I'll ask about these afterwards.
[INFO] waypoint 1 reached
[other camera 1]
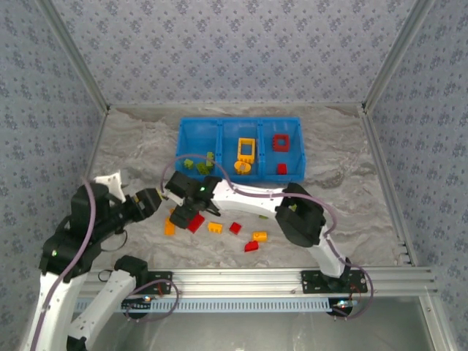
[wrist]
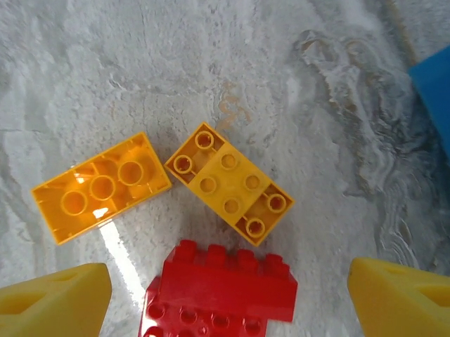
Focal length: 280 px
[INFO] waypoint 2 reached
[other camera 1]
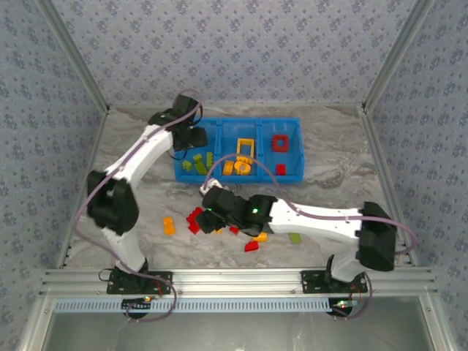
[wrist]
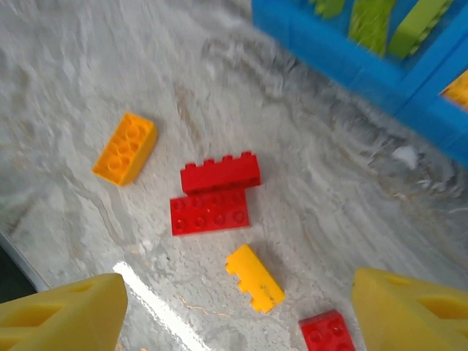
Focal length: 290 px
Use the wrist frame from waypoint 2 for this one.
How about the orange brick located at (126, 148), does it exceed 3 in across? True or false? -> False
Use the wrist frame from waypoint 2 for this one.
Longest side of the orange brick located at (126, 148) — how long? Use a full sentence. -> Along its longest axis, the orange brick located at (126, 148) measures 2.5 in.
